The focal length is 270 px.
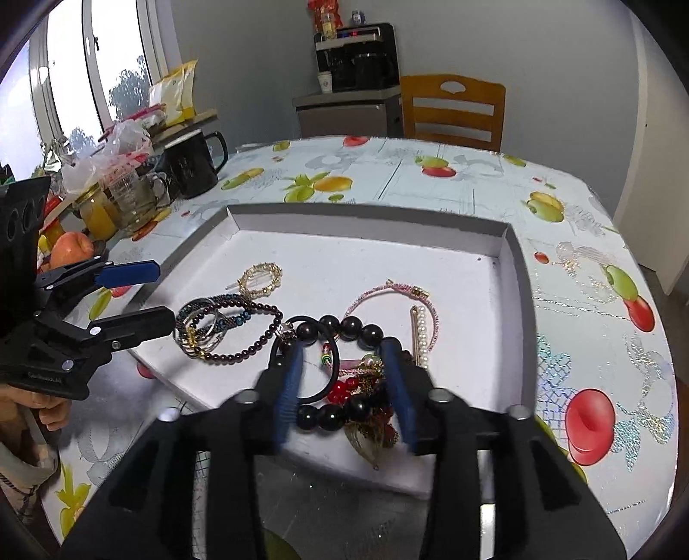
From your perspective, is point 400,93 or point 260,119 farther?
point 260,119

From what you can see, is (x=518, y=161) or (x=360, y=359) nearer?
(x=360, y=359)

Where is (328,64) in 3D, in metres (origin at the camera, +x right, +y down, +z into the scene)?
(-0.059, -1.053, 0.961)

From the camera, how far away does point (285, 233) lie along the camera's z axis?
272mm

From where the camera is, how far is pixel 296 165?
0.43m

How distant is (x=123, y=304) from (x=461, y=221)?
36.9 cm

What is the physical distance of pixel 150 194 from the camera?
0.38 m

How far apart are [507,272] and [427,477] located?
5.88 inches

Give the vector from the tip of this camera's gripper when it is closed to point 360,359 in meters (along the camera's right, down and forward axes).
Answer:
(0.011, 0.011, 0.030)

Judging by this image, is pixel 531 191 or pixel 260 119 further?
pixel 260 119

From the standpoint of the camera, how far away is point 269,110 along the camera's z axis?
3.920 feet

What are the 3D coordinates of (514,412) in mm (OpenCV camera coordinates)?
(53, 40, 61)

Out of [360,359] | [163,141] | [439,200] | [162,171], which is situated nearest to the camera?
[360,359]

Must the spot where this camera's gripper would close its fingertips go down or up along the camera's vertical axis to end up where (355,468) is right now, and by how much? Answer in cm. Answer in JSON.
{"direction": "down", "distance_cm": 6.0}

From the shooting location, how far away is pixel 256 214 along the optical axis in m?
0.27

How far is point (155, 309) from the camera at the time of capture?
12.1 centimetres

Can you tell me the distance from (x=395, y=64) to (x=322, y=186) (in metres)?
1.03

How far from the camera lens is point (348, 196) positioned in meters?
0.32

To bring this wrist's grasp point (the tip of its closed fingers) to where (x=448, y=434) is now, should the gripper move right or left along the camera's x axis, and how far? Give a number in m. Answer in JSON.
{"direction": "right", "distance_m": 0.028}

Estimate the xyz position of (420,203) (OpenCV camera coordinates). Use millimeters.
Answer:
(91, -92, 287)

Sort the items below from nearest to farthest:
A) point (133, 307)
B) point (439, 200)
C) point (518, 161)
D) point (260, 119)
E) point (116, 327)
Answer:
1. point (116, 327)
2. point (133, 307)
3. point (439, 200)
4. point (518, 161)
5. point (260, 119)

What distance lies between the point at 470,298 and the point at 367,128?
3.116ft

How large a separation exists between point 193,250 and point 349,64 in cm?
120.1

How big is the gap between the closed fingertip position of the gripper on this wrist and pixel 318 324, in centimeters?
4.5

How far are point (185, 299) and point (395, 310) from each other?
193mm

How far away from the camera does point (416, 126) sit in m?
0.91

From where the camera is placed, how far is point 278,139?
1324 mm
